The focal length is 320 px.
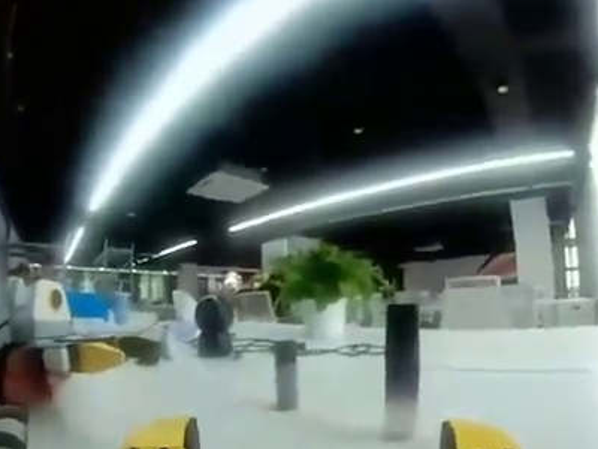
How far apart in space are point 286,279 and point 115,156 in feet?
10.933

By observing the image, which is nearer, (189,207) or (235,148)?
(235,148)

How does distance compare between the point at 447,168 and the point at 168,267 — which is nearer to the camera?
the point at 447,168

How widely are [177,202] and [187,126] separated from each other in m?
2.035

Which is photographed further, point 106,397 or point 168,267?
point 168,267

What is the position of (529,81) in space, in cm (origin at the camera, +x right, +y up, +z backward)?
(194.0, 136.5, -202.8)

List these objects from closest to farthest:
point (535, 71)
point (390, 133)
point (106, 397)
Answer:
point (106, 397) < point (535, 71) < point (390, 133)

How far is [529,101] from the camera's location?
2260 mm

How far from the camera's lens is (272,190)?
4573 mm

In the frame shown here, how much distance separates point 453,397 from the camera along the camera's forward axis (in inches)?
12.18

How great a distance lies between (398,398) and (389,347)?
1.90 inches

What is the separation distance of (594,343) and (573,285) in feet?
15.881

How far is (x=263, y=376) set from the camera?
0.478 metres

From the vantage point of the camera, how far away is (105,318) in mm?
1216

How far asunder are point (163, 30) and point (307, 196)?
3286 millimetres

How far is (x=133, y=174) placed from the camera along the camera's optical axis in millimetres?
3825

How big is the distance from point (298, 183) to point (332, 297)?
3.473 meters

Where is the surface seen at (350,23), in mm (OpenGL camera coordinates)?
(308, 1417, -1860)

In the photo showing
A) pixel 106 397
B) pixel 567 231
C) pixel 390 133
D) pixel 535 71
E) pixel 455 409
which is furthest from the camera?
pixel 567 231

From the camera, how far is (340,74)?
2388mm

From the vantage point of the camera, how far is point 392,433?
232 millimetres

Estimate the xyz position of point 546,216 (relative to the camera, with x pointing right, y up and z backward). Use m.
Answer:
(3.773, 0.284, -3.806)

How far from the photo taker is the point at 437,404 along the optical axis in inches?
11.61
